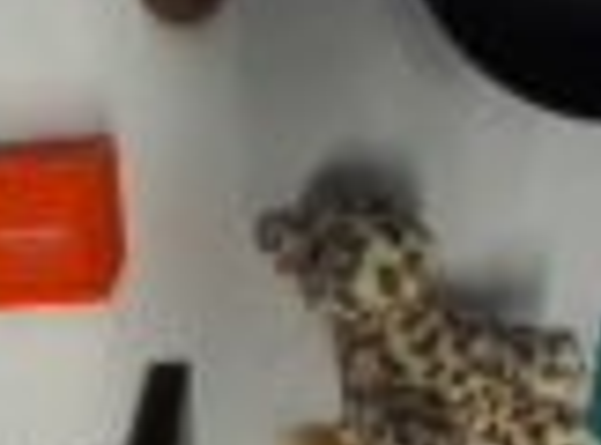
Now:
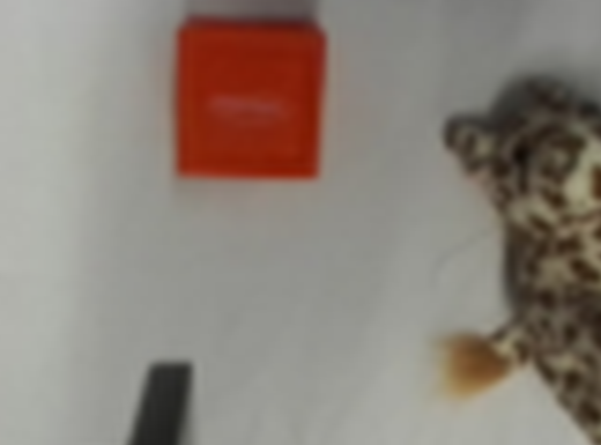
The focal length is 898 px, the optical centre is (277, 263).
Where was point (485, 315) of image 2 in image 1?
[327, 404]
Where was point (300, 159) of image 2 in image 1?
[92, 281]
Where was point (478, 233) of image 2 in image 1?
[305, 327]
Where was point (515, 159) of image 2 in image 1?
[311, 260]
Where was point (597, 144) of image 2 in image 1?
[380, 241]
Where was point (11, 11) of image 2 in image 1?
out of view
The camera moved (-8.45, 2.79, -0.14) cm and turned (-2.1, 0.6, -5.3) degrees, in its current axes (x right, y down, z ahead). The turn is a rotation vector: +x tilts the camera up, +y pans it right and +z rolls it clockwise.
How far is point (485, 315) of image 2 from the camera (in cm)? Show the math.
Match in image 1: (327, 404)
Lens distortion: small
Without the rotation = (327, 404) rotated by (2.1, -0.6, 5.3) degrees = (306, 374)
Parallax in x = 306 - 485 = -179 px
Pixels from centre = 306 - 277 = 29 px
Depth = (focal length * move right - pixels from centre * move ahead) / parallax = (898 * (-8.45) - 29 * (-0.14)) / (-179) = (-7588.1 - (-4.06)) / (-179) = -7584.04 / (-179) = 42.4 cm
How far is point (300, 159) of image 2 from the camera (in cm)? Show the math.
Match in image 1: (92, 281)
Lens distortion: small
Without the rotation = (92, 281) rotated by (2.1, -0.6, 5.3) degrees = (83, 230)
Parallax in x = 83 - 300 = -217 px
Pixels from centre = 83 - 277 = -194 px
Depth = (focal length * move right - pixels from centre * move ahead) / parallax = (898 * (-8.45) - (-194) * (-0.14)) / (-217) = (-7588.1 - 27.16) / (-217) = -7615.26 / (-217) = 35.1 cm
